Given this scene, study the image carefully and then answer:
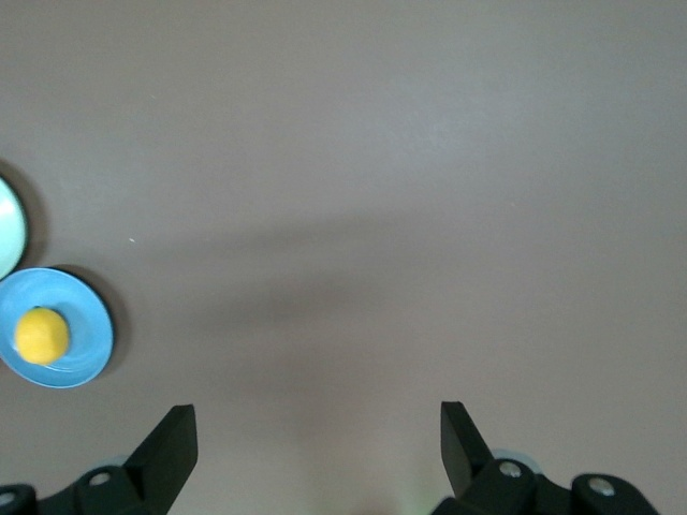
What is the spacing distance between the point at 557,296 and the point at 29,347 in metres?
0.782

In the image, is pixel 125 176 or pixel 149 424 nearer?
pixel 125 176

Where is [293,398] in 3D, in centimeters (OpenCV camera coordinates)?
(-8.6, 22.7, 67.4)

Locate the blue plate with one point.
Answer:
[91,343]

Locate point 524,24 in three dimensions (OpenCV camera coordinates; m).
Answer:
(0.229, -0.303, 0.529)

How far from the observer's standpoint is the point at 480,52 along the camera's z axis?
540 mm

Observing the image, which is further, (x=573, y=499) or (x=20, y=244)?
(x=20, y=244)

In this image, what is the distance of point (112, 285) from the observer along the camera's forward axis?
0.650 metres

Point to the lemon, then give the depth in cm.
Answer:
(42, 336), 60.9 cm

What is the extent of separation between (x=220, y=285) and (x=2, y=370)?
0.424m

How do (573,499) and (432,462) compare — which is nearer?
(573,499)

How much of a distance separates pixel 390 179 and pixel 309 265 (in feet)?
0.564

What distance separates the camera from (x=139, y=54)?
1.863 feet

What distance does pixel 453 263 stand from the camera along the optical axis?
1.989ft

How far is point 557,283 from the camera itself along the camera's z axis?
23.73 inches

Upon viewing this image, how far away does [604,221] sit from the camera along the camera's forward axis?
1.898ft

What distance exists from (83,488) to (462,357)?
59.9cm

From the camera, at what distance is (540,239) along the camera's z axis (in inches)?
23.23

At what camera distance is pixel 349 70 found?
1.822ft
